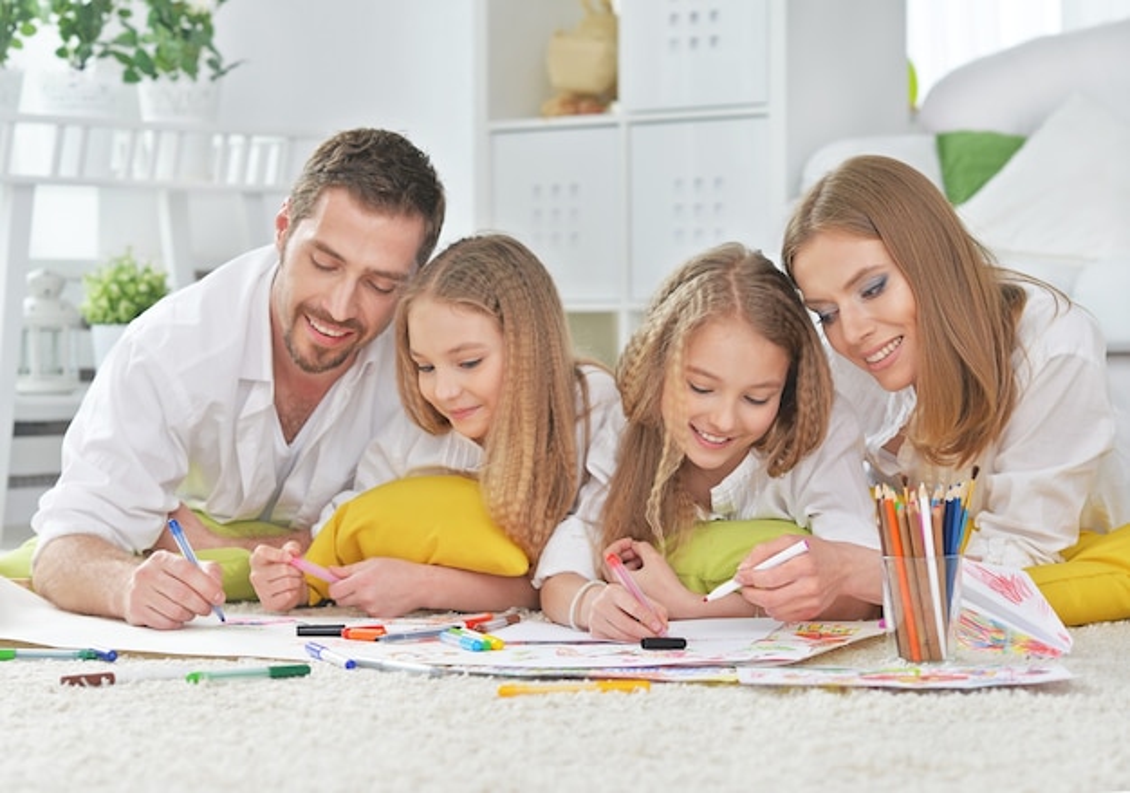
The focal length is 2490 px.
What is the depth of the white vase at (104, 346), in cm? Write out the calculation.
Edges: (125, 324), (94, 370)
Real size across the view ≈ 10.5 cm
Size in the image = √((125 - 94)² + (370 - 324)²) = 55 px
Depth = focal length × real size / size in the image = 2490 × 10.5 / 55 = 475.4 cm
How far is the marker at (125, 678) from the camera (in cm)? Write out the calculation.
Edges: (60, 678), (196, 675)
Real size across the view ≈ 13.9 cm
Size in the image = √((196 - 60)² + (678 - 675)²) = 136 px
Depth = focal length × real size / size in the image = 2490 × 13.9 / 136 = 254.5 cm
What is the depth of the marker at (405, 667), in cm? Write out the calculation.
Edges: (355, 662), (443, 672)
Real size across the view ≈ 9.2 cm
Size in the image = √((443 - 355)² + (672 - 662)²) = 89 px
Depth = focal length × real size / size in the image = 2490 × 9.2 / 89 = 257.4 cm
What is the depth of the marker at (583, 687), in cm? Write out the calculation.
Edges: (497, 690), (651, 685)
Real size across the view ≈ 15.2 cm
Size in the image = √((651 - 497)² + (690 - 685)²) = 154 px
Depth = focal length × real size / size in the image = 2490 × 15.2 / 154 = 245.8 cm
